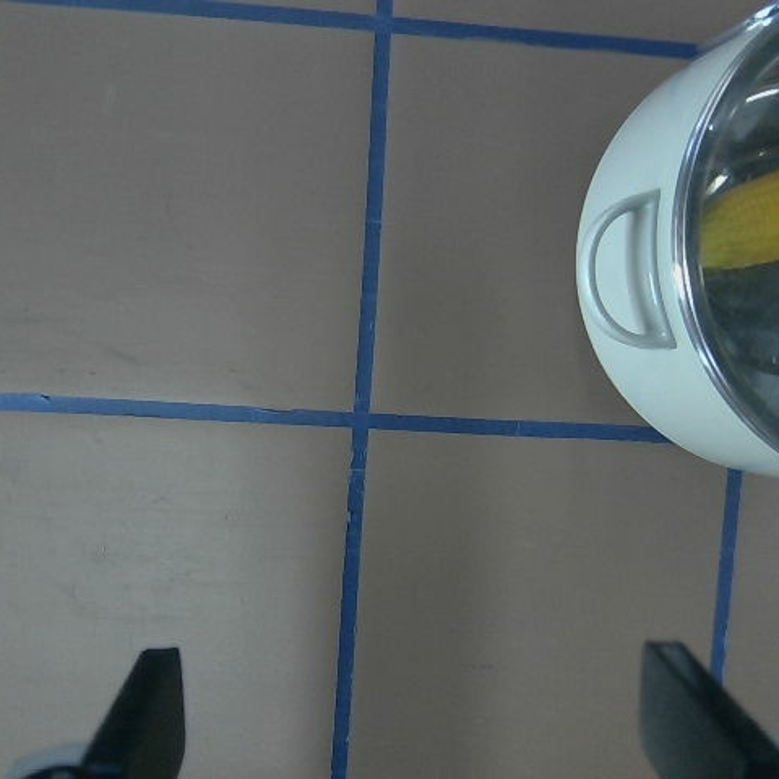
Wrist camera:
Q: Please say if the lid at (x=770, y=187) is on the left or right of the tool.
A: right
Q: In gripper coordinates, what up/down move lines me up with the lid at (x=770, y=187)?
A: up: 13.9 cm
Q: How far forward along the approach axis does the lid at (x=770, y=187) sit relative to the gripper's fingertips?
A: 24.2 cm
